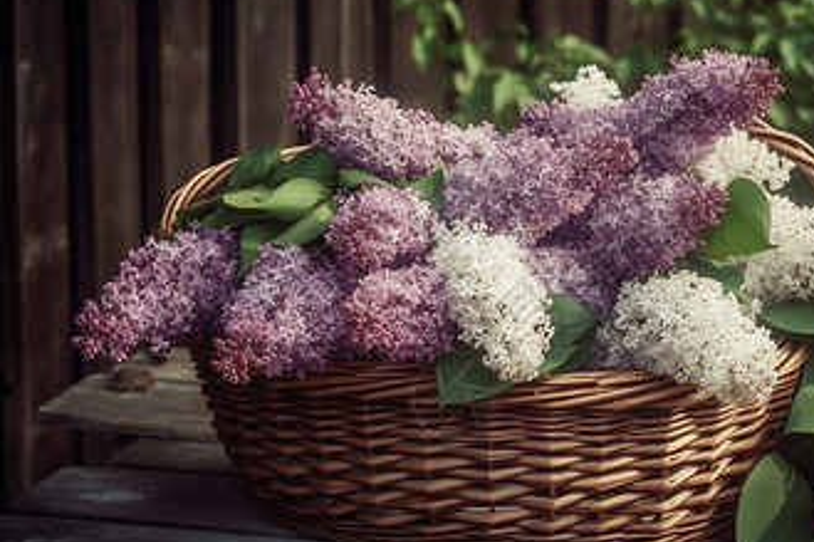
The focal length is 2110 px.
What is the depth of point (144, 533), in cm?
156.6
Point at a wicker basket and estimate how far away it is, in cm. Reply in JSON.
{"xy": [501, 449], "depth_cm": 145.7}
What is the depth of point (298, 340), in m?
1.431
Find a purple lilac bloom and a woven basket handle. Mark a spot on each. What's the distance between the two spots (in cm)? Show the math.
Purple lilac bloom: at (377, 129), depth ≈ 155.7 cm
Woven basket handle: at (758, 129), depth ≈ 166.4 cm
Offset in the image plane ≈ 29.2 cm
Depth offset = 166.4 - 155.7 = 10.7 cm
Distance = √(offset in the image plane² + depth offset²) = √(29.2² + 10.7²) = 31.1 cm
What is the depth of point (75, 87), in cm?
213.9
